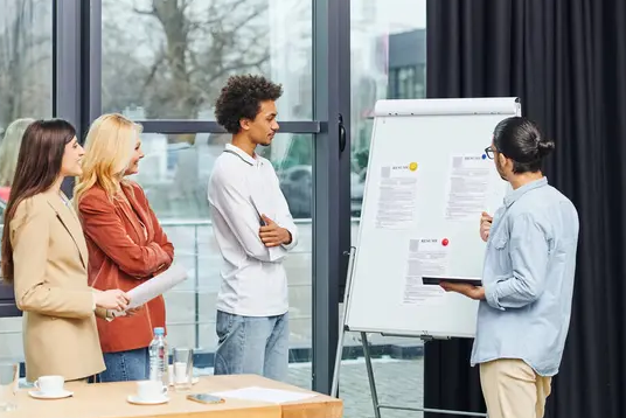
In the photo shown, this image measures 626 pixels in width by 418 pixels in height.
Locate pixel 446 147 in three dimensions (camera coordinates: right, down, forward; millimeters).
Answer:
(543, -249, 7122)

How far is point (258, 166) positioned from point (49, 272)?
4.79ft

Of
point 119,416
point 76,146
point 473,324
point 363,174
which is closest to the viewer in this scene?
point 119,416

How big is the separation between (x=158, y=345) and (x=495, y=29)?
3409 mm

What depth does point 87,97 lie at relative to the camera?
283 inches

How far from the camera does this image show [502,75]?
25.7ft

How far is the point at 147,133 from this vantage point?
7.44 m

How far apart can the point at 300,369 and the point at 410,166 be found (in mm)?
1269

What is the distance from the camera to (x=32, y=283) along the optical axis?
5.26 meters

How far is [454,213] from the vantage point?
700cm

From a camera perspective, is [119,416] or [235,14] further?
[235,14]

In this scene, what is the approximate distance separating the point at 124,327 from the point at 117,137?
67cm

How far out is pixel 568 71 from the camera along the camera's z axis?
8.08 metres

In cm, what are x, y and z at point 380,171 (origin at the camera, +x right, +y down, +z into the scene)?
(28, -16, 722)

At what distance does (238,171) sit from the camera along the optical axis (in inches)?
259

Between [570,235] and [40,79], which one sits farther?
[40,79]

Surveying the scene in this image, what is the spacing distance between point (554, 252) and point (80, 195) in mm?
1629

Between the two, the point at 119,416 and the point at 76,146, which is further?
the point at 76,146

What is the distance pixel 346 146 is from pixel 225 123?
1.28 meters

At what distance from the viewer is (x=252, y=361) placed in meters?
6.47

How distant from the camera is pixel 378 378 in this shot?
26.6ft

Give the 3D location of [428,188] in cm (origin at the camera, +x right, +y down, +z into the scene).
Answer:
(47, -8, 710)

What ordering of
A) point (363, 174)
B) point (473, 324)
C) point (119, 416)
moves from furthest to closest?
point (363, 174) > point (473, 324) > point (119, 416)
